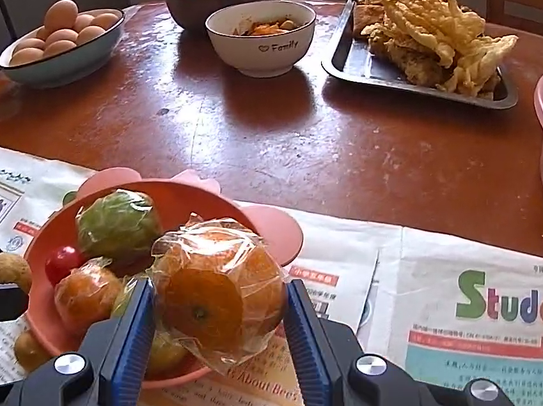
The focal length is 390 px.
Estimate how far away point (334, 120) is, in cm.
32.8
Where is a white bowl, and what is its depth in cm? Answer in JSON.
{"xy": [261, 57], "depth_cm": 35.8}
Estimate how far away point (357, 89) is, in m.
0.36
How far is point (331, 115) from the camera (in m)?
0.33
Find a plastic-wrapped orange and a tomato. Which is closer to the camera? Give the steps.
Plastic-wrapped orange: at (218, 281), depth: about 10.0 cm
Tomato: at (65, 258), depth: about 21.9 cm
Compare the depths: 10.0 < 21.9
Answer: plastic-wrapped orange
